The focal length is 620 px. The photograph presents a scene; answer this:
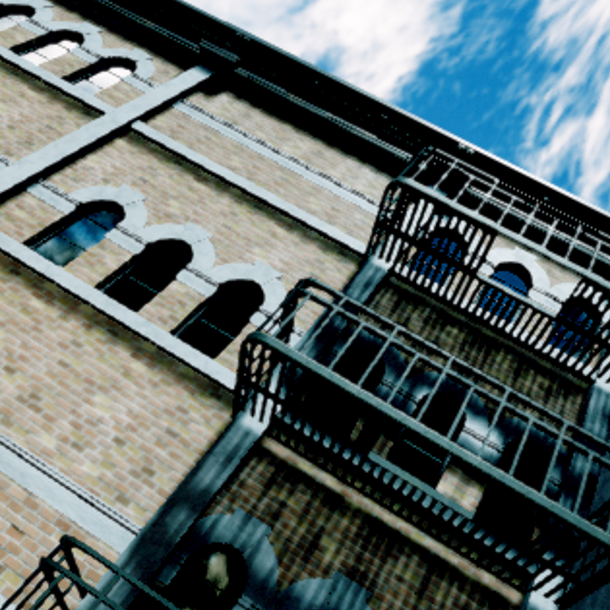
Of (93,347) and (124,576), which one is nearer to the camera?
(124,576)

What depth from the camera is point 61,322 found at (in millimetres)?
6463

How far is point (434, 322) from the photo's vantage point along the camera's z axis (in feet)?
23.5

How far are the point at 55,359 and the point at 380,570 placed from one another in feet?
11.7

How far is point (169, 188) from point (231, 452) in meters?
3.74

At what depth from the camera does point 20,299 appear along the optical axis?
6.58 meters

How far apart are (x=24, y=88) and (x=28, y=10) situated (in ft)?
7.46

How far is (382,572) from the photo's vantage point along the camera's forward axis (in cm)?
528

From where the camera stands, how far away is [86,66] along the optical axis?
9369 millimetres

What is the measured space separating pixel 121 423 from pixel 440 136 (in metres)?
6.07

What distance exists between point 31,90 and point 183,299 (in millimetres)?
4169

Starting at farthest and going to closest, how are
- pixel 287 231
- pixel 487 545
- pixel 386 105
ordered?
1. pixel 386 105
2. pixel 287 231
3. pixel 487 545

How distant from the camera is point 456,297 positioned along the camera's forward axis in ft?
23.5

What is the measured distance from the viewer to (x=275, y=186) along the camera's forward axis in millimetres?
8288

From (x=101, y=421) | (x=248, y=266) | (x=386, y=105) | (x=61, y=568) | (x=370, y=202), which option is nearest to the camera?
(x=61, y=568)

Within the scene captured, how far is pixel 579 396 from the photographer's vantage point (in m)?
6.76

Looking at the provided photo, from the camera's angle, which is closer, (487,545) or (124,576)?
(124,576)

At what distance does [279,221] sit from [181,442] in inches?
125

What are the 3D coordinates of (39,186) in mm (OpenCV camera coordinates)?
(-3032, -1397, 7612)

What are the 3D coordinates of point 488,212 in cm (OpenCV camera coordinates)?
(265, -134, 856)

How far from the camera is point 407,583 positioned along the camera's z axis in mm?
5241

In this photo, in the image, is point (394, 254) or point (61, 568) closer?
point (61, 568)

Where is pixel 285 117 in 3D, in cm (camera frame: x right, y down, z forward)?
(-24, -285, 935)
